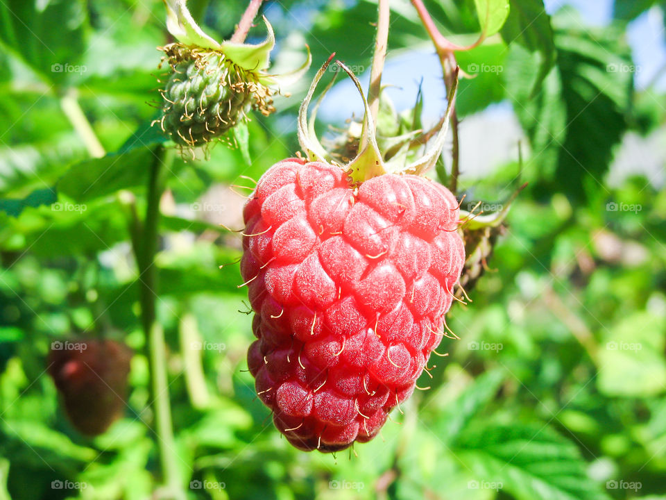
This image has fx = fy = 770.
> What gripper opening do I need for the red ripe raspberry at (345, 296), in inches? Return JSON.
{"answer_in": 0.8}
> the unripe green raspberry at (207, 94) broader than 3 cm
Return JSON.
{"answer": false}
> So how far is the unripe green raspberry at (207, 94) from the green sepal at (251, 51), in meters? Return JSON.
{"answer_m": 0.007}
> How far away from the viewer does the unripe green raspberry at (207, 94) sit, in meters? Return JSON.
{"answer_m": 0.087}
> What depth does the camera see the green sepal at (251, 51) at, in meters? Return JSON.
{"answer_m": 0.086}
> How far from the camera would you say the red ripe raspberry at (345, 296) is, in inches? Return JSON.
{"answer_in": 3.1}
